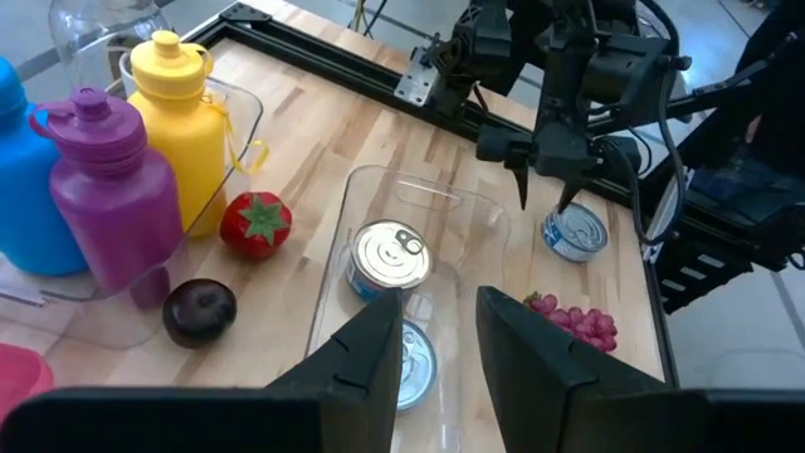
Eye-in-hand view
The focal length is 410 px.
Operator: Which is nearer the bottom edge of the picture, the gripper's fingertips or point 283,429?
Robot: Point 283,429 is closer to the bottom edge than the gripper's fingertips.
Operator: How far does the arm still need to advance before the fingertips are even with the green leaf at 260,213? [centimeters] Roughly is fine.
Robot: Still 27 cm.
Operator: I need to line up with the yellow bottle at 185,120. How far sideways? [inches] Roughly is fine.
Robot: 7 in to the left, approximately.
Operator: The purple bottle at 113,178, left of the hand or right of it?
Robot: Left, no doubt.
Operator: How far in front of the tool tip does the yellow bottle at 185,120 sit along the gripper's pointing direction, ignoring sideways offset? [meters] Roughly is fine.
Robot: Roughly 0.23 m ahead of the tips.
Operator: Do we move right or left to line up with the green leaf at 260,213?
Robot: Left, that's it.
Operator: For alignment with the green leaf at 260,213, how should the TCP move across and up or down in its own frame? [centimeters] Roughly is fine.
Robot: The gripper should go 15 cm to the left and 6 cm down.
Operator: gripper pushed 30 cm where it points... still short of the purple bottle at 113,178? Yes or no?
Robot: No.
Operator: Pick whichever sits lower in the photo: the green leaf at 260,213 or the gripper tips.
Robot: In the photo, the gripper tips appear lower than the green leaf at 260,213.
